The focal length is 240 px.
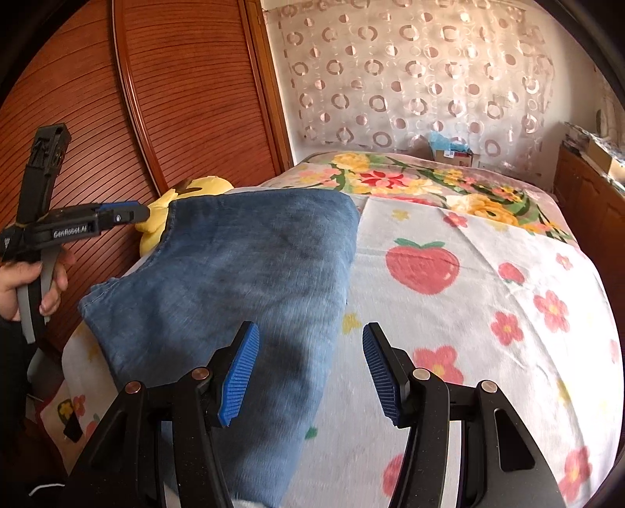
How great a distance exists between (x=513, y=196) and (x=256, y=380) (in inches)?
49.50

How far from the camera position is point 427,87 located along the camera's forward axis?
1.24 meters

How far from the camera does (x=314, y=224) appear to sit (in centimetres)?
20.9

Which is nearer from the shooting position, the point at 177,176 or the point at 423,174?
the point at 177,176

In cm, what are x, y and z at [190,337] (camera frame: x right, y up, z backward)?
(-8.9, -5.3, -16.3)

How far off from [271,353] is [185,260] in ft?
0.50

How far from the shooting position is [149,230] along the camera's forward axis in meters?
0.51

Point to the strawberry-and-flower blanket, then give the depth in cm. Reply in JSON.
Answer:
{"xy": [488, 313], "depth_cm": 16.4}

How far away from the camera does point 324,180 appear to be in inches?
41.36

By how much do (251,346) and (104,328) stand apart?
179 mm

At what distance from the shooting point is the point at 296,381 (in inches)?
5.16

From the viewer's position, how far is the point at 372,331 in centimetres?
10.5

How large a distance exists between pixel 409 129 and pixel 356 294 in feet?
6.04

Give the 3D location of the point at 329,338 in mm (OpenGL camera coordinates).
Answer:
(13, -47, -156)

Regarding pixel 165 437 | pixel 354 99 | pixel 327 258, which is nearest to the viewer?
pixel 165 437

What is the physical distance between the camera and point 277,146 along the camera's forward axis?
3.935ft

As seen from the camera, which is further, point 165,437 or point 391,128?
point 391,128

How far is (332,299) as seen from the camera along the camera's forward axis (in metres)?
0.17
